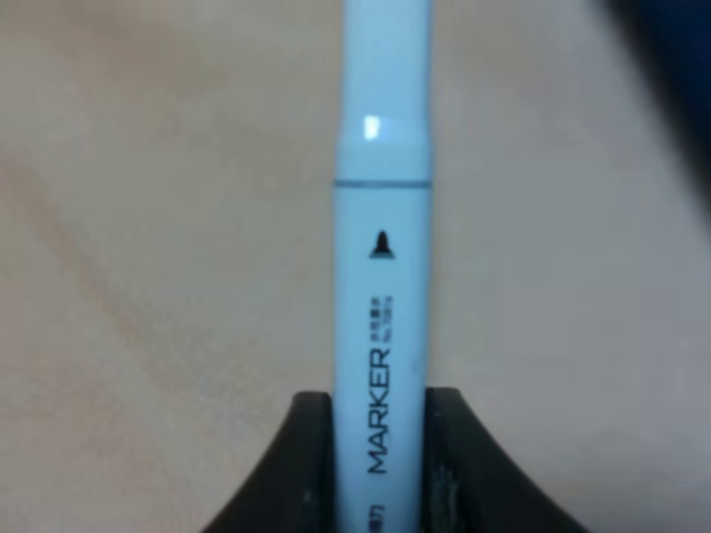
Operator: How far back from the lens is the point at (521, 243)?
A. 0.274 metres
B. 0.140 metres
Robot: B
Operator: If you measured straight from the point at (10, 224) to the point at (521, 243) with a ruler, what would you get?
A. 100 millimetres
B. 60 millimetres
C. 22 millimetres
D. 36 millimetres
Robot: A
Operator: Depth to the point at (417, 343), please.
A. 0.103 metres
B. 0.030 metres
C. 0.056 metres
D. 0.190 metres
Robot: A
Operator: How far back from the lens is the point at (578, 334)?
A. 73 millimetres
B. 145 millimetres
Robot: B
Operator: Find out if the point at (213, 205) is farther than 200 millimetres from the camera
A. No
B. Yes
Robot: A
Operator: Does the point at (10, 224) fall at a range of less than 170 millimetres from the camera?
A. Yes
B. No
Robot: A
